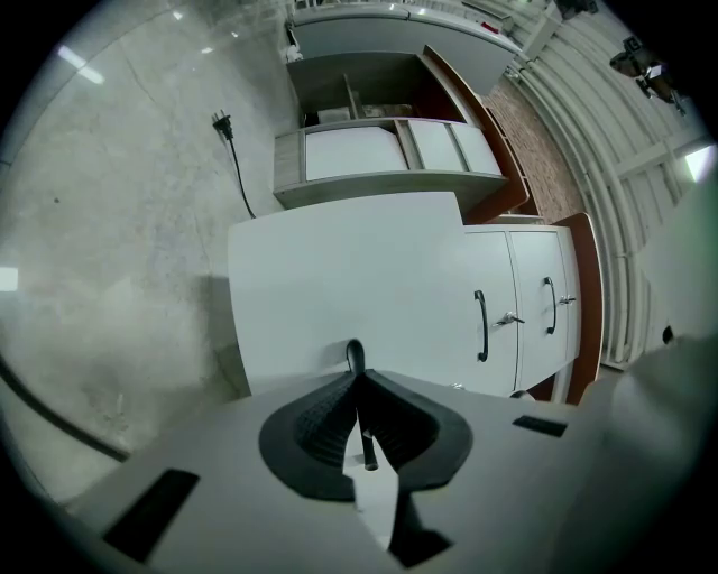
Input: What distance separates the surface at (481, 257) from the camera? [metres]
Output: ~0.235 m
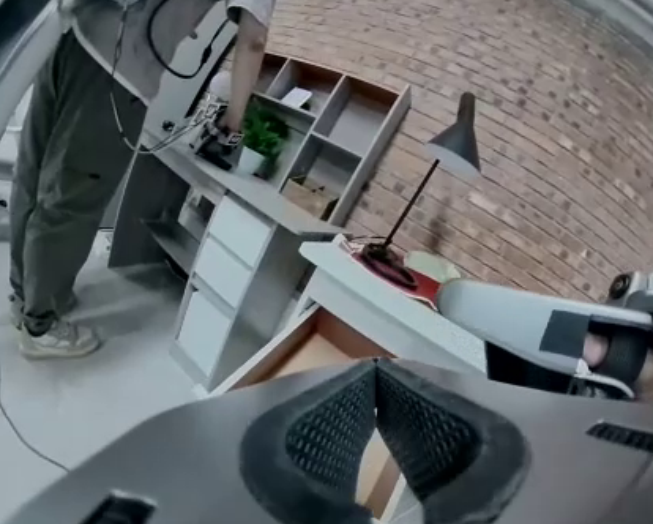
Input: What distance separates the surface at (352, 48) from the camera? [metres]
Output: ~0.885 m
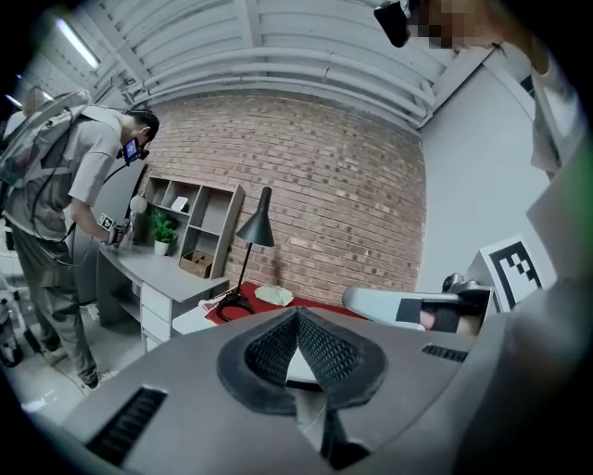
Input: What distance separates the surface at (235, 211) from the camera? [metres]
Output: ~0.866 m
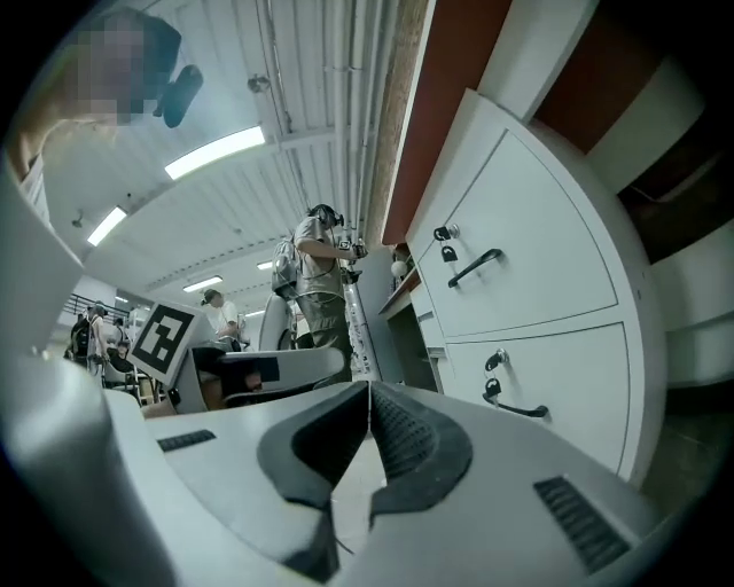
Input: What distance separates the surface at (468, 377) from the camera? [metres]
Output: ~0.274 m
